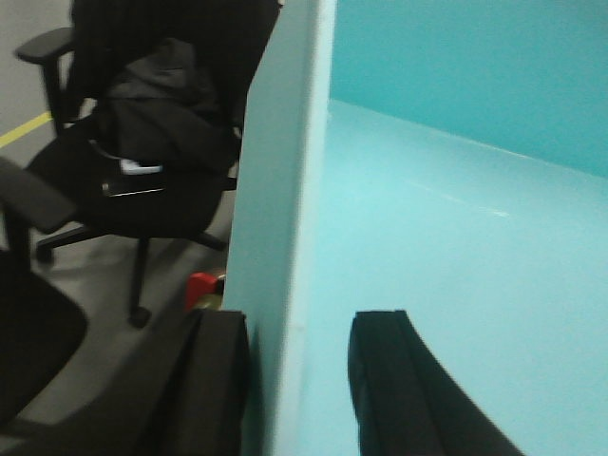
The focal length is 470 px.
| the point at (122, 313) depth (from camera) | 57.1 inches |
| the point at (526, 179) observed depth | 9.8 inches |
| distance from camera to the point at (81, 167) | 47.3 inches |
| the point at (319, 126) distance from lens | 4.5 inches |
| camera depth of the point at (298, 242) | 4.3 inches |
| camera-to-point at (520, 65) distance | 9.6 inches |
